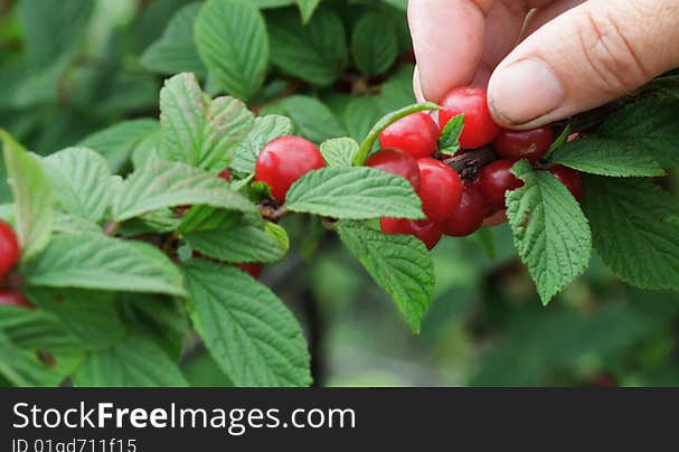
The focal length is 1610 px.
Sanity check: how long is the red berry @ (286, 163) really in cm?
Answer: 1.4 cm
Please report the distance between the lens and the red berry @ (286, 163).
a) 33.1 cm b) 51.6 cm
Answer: a
